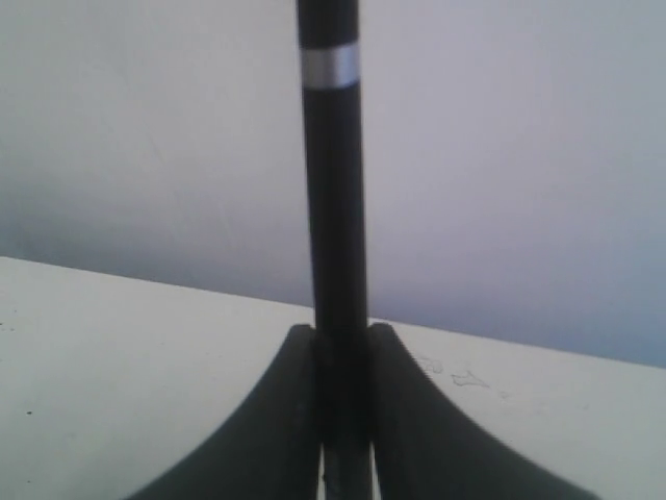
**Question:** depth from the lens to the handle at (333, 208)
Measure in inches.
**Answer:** 3.3

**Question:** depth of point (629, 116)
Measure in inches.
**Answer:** 11.7

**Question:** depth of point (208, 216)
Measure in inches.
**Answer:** 20.1

